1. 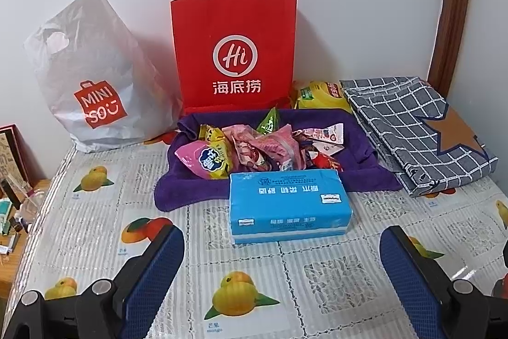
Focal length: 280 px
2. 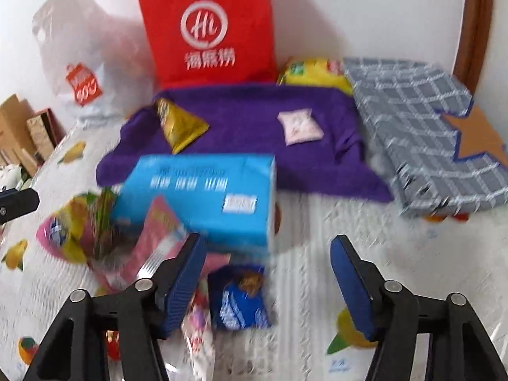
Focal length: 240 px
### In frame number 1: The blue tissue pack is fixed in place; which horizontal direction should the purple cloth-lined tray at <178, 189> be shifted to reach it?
right

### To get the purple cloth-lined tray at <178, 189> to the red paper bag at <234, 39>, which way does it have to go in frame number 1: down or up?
up

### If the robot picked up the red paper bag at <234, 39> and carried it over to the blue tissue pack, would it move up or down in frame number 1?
down

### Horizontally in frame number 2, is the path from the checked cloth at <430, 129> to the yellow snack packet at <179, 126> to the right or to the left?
left

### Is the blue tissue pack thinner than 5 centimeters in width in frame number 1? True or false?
false

